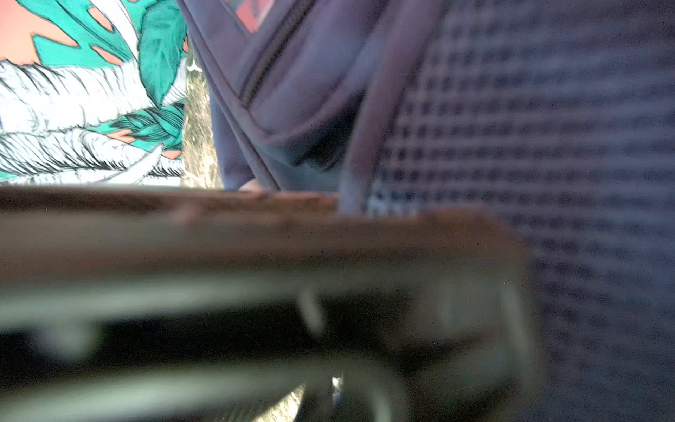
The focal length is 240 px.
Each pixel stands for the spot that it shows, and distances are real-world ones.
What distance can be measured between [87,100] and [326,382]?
545 millimetres

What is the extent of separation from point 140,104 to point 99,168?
131mm

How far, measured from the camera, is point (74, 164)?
0.40 m

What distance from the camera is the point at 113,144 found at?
1.382 feet

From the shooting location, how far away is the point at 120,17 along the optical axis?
14.16 inches

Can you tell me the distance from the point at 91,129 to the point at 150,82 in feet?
0.40

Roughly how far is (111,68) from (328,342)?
0.54m

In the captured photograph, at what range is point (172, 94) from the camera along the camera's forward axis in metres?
0.44

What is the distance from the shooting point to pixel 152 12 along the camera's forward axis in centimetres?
37.8

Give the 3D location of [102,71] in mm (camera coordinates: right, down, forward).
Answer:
(-366, -217, 373)

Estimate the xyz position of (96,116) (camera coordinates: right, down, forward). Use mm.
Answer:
(-395, -157, 392)

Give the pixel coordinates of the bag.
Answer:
(548, 146)

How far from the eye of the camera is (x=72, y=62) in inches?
13.77

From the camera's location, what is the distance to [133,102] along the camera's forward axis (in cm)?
41.2

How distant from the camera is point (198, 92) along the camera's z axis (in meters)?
0.37
